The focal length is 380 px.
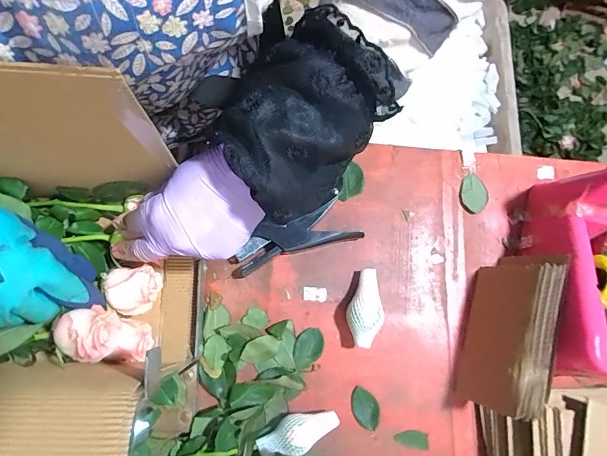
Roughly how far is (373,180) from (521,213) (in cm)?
17.1

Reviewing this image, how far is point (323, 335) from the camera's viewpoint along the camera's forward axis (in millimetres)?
423

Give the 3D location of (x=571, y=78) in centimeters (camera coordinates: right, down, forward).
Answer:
(96.5, -54.3, 147.2)

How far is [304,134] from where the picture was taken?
0.815 feet

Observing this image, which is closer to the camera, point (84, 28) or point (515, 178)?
point (84, 28)

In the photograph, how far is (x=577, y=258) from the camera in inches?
15.13

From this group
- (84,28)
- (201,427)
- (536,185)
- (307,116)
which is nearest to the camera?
(84,28)

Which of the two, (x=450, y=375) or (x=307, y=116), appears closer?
(x=307, y=116)

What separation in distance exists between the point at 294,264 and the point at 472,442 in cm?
26.2

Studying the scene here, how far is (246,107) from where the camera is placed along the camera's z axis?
0.805 ft

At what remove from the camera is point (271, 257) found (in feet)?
1.407

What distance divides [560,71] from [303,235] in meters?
1.469

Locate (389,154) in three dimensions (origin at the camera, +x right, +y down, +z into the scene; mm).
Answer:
(102, -89, 474)

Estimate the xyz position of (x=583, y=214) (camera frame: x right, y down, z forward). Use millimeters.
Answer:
(279, -13, 408)

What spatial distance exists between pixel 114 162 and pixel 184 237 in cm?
9.8

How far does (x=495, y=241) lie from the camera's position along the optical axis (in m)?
0.462

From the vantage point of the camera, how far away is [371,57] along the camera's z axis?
9.41 inches

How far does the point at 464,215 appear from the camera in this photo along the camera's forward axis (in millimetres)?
465

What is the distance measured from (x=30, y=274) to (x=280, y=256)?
0.798 feet

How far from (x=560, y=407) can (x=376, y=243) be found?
0.226 metres

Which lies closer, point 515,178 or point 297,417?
point 297,417

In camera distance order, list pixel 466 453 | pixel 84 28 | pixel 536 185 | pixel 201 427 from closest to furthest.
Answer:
1. pixel 84 28
2. pixel 201 427
3. pixel 466 453
4. pixel 536 185

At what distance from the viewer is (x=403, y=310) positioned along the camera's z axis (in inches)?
17.27
